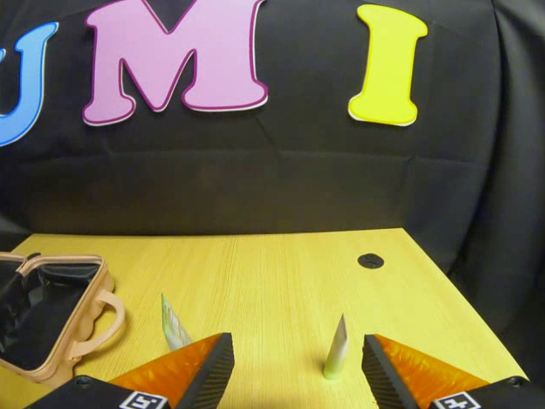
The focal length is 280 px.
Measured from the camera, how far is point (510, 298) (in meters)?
0.512

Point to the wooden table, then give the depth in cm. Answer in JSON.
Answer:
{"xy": [274, 281], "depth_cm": 47.3}

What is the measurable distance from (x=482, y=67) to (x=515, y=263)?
0.590 metres

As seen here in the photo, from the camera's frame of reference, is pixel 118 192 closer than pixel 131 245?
Yes

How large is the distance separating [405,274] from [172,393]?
48.8cm

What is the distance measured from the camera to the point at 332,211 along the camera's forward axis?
1.996ft

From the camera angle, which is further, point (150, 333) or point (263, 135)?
point (263, 135)

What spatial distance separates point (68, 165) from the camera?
47.5cm

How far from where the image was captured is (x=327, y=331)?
0.352 meters

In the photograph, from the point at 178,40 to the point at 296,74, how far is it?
224mm

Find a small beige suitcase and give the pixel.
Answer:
(30,317)

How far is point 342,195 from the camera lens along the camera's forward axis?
588 millimetres

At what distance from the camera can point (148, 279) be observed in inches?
18.86

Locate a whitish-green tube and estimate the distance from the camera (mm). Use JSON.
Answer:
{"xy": [335, 348], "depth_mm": 249}

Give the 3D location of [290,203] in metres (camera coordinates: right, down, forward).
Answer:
(0.039, -0.002, 0.589)

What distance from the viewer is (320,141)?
52.2 centimetres

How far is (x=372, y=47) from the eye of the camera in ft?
1.406

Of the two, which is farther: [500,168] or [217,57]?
[500,168]

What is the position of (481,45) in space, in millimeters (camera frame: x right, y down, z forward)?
(503, -468, 424)

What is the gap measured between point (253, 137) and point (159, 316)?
391mm
